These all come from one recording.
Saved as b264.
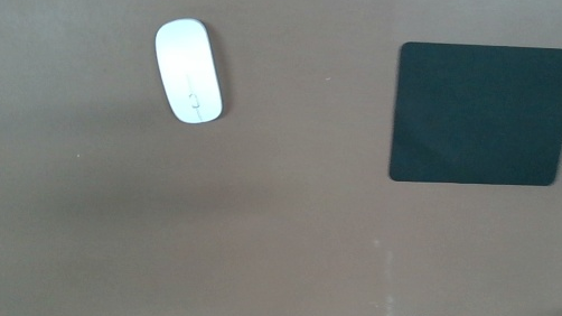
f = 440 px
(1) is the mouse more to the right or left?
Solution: left
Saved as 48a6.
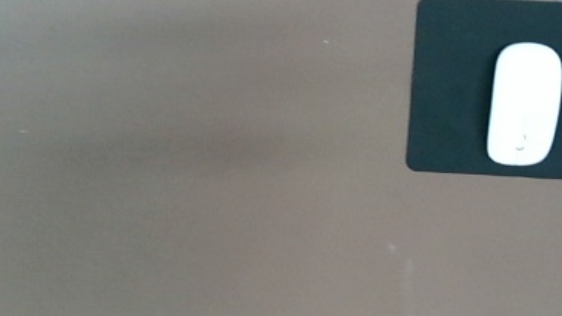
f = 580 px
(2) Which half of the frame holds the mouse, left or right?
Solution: right
